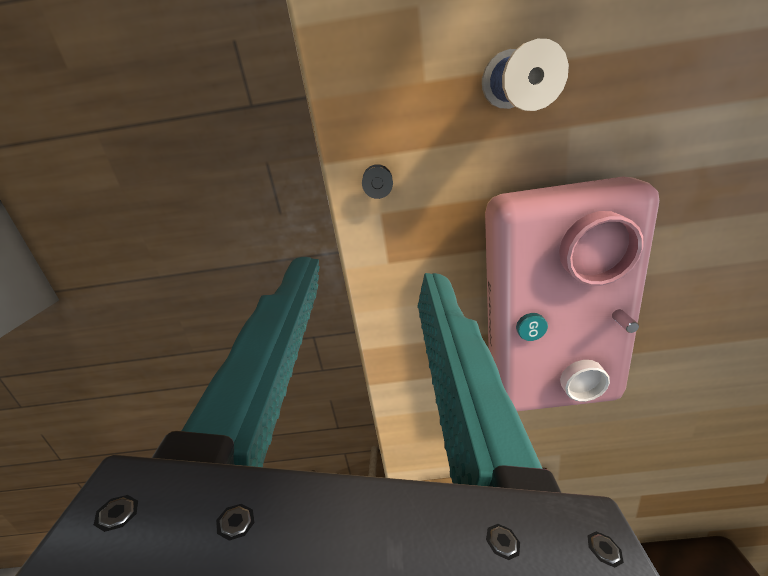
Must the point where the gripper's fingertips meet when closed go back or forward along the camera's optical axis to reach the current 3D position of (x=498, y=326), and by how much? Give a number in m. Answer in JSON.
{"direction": "forward", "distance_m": 0.099}

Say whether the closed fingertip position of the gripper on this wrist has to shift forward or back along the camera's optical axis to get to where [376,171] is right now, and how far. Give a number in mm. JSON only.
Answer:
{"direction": "forward", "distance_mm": 79}

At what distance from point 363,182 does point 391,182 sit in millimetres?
18

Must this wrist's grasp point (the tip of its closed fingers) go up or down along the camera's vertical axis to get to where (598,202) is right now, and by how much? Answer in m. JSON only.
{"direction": "up", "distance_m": 0.048}

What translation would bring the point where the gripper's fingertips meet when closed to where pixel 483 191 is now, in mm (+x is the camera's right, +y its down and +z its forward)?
(75, -65, 98)

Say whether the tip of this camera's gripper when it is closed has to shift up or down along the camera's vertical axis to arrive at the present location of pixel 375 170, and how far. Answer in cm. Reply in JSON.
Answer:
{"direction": "up", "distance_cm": 7.4}

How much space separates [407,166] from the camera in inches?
10.15

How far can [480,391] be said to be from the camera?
9.8cm

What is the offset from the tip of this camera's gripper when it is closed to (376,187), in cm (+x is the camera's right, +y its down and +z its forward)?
(0.1, -6.4, 8.5)

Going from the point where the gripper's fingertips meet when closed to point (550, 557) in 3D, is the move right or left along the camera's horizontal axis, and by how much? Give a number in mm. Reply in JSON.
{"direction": "right", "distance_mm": 29}

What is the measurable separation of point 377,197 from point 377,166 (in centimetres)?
2.1

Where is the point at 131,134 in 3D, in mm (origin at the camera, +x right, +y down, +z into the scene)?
(-698, -425, 1061)

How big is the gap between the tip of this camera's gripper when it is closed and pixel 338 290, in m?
1.125

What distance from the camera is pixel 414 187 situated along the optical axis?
264mm

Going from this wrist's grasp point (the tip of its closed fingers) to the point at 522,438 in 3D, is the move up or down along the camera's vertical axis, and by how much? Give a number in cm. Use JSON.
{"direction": "down", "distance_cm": 3.6}

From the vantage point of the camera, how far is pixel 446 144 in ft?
0.826

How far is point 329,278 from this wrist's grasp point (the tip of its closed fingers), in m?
1.109

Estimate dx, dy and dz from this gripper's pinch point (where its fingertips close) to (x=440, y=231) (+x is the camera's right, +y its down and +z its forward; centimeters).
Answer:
(4.7, -3.9, 11.0)

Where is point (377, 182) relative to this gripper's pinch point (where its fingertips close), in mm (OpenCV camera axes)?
(2, -67, 84)

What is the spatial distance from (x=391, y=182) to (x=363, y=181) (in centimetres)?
1.8
